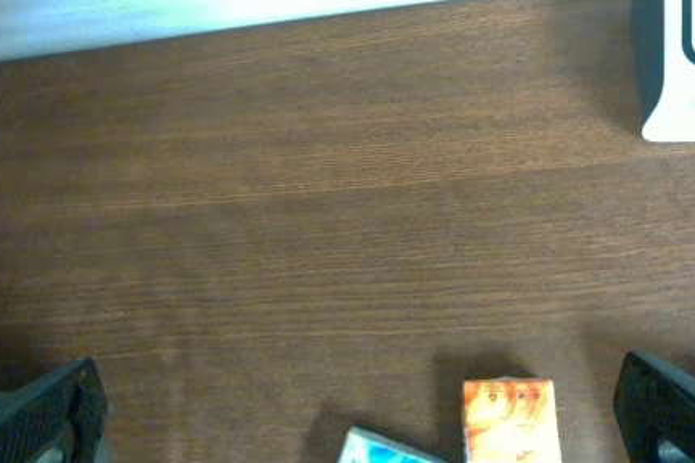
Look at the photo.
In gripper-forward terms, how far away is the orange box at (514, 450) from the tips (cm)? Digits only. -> 13.5
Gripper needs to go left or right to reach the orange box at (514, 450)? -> right
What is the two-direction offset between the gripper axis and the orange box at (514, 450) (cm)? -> 8.7 to the right; 18.9 down
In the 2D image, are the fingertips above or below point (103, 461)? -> above
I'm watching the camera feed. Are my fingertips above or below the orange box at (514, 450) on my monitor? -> above
